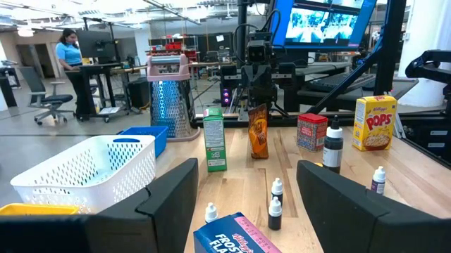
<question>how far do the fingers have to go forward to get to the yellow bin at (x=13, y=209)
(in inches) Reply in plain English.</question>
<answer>Only counting the approach direction, the yellow bin at (x=13, y=209) is forward of the fingertip plane by 6.3 in.</answer>
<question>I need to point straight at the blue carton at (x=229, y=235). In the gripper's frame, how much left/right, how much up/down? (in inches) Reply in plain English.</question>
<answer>To line the gripper up with the blue carton at (x=229, y=235) in its own frame, it should move 0.4 in left and 2.8 in down.</answer>
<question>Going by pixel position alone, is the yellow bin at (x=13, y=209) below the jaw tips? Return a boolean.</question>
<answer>True.</answer>
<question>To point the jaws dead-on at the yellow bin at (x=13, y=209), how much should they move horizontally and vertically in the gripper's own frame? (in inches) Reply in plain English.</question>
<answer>To center the yellow bin at (x=13, y=209) on the tool axis, the gripper moves 12.1 in left and 6.2 in down.</answer>
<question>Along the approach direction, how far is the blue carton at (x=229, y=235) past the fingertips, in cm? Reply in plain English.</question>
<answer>The axial distance from the jaws to the blue carton at (x=229, y=235) is 2.9 cm.</answer>
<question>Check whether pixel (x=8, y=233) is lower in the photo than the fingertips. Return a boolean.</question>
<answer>True.</answer>
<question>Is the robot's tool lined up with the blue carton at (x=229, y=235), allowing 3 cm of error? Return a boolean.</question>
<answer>False</answer>
